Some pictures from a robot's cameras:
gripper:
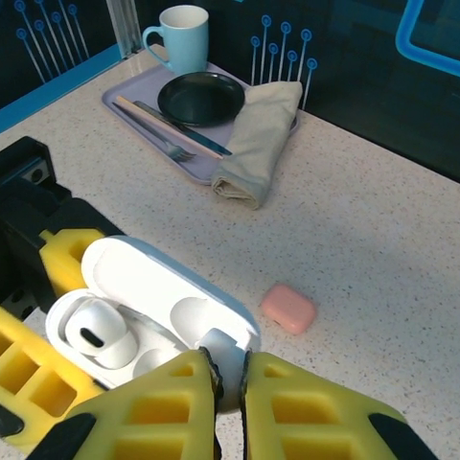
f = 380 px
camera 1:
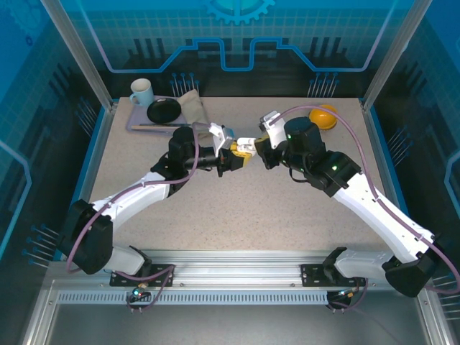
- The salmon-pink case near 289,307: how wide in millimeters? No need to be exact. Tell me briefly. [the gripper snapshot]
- I'd say 61 millimetres.
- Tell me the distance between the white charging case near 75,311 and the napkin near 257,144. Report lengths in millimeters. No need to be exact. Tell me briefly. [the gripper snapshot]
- roughly 493 millimetres
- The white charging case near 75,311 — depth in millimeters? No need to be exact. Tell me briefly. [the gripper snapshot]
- 107 millimetres.
